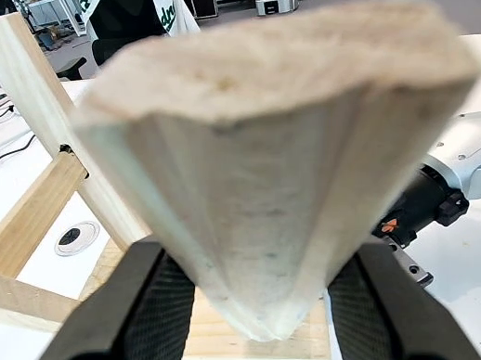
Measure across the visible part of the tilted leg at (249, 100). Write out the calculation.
Actual size ≈ 5.0 cm
Opposite edges: (169, 38), (387, 208)
Size in the image = √((387 - 169)² + (208 - 38)²) = 276 px
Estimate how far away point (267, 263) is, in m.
0.067
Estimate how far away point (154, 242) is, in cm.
7.3
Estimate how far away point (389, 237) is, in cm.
21.7
